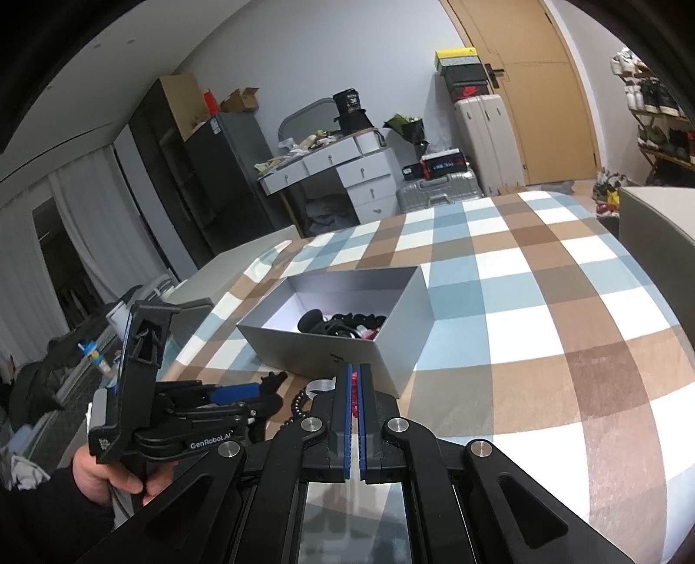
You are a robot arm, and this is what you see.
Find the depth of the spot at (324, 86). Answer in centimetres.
The depth is 162.3 centimetres.
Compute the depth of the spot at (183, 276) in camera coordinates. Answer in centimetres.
About 277.6 centimetres.
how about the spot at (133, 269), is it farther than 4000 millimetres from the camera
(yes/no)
No.
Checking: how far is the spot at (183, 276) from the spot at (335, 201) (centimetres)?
The distance is about 212.0 centimetres.
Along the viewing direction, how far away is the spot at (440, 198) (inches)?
52.6 inches.
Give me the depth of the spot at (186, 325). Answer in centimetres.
The camera is 63.2 centimetres from the spot at (186, 325).
